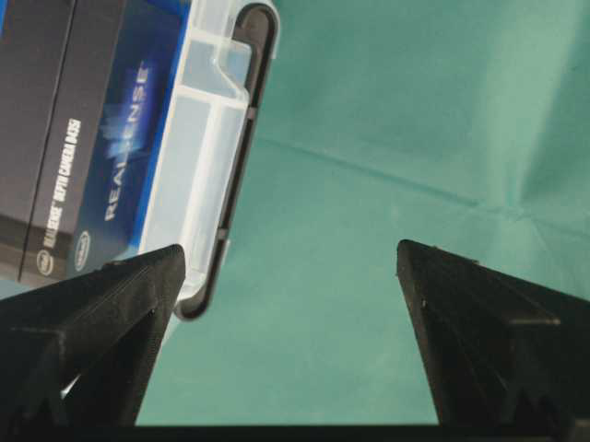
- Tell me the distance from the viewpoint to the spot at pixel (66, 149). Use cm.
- About 26.9 cm
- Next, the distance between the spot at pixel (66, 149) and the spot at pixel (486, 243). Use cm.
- About 25.8 cm
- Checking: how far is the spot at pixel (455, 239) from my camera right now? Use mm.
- About 387 mm
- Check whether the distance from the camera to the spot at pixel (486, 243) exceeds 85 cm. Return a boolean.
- False
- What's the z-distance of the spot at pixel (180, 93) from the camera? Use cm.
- About 21.7 cm
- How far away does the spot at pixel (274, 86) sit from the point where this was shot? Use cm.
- About 38.0 cm
